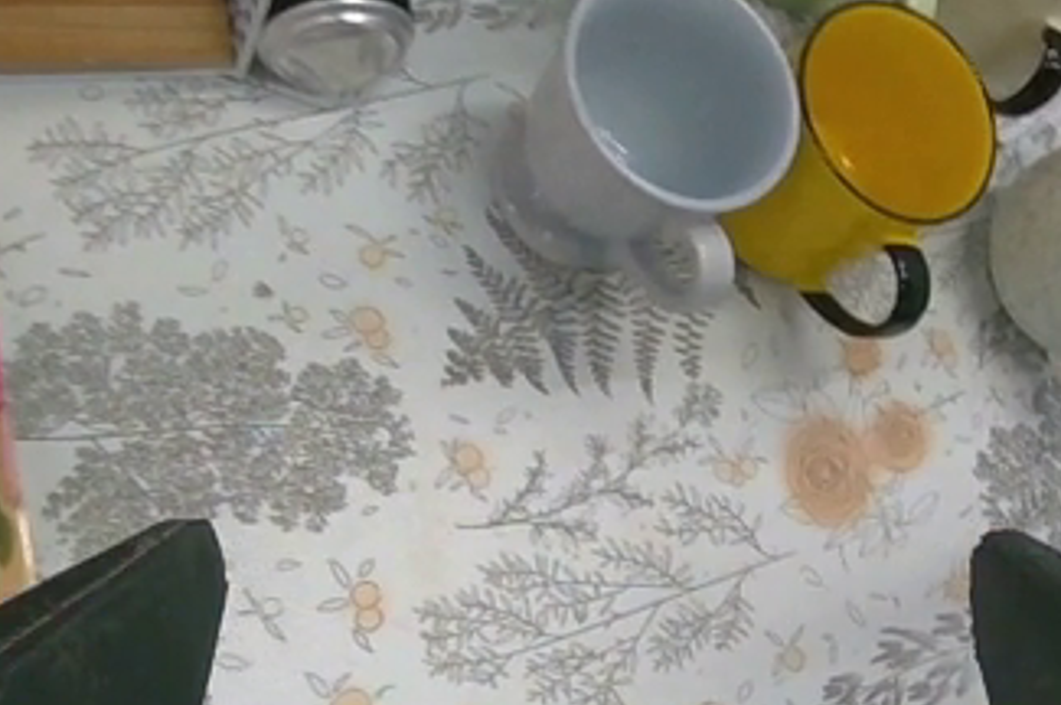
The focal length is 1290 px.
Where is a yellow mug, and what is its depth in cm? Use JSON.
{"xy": [896, 158], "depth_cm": 51.7}
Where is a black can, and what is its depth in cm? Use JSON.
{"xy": [337, 31], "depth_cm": 42.1}
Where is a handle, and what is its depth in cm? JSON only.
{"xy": [909, 266], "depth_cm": 46.0}
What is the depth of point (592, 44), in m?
0.425
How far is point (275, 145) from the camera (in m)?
0.451
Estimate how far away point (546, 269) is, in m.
0.487
